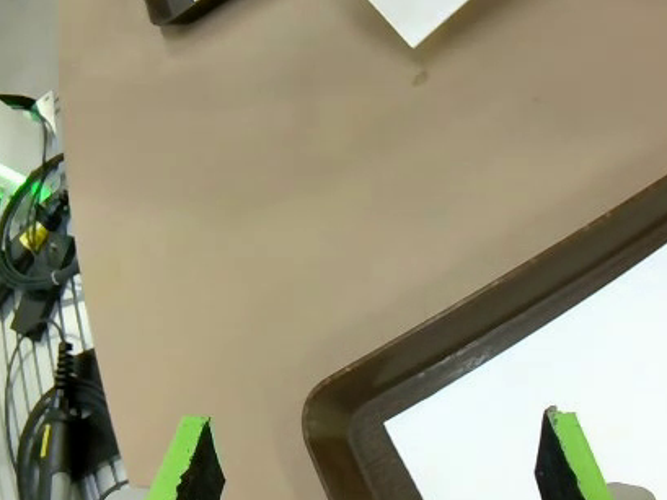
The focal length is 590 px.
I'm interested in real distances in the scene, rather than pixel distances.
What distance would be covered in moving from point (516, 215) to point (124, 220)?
351mm

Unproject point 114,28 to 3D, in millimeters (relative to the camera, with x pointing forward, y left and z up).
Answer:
(683, 283, 282)

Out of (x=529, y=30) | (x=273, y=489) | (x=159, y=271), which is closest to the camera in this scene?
(x=273, y=489)

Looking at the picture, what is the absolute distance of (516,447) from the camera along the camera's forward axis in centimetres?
32.6

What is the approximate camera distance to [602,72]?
40.6cm

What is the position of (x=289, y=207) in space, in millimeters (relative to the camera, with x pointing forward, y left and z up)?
(463, 35, 33)

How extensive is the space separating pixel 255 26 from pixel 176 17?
97mm

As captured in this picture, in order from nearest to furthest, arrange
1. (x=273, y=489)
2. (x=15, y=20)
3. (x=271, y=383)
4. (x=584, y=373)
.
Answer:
(x=584, y=373), (x=273, y=489), (x=271, y=383), (x=15, y=20)

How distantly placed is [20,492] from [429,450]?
1.865ft

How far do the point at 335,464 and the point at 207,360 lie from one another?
140mm

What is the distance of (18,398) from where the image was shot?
690mm

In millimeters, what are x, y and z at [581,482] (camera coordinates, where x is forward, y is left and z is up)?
(97, -46, -44)

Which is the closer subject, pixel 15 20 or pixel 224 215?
pixel 224 215

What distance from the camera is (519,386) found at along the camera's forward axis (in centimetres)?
34.0

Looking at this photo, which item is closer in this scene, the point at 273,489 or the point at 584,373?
the point at 584,373

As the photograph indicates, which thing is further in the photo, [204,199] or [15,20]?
[15,20]

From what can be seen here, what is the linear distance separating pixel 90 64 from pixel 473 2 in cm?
46.9

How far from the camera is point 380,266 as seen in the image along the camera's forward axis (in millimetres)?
413

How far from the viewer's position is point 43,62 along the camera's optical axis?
2.520 metres

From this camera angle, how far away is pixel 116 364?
0.470 metres

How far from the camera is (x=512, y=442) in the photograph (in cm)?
32.7

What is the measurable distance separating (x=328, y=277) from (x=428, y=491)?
167mm

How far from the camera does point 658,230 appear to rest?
1.111 feet
